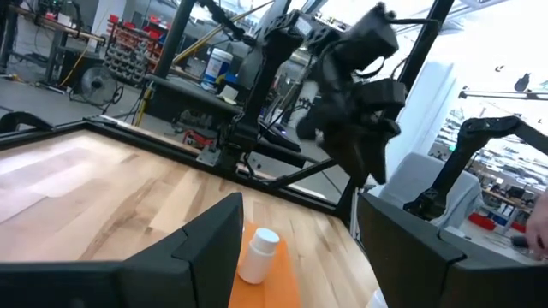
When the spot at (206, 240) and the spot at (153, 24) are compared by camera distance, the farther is the spot at (153, 24).
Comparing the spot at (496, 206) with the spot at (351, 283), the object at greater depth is the spot at (496, 206).
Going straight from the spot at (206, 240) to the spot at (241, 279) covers 0.4 m.
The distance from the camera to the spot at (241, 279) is 0.4 m.
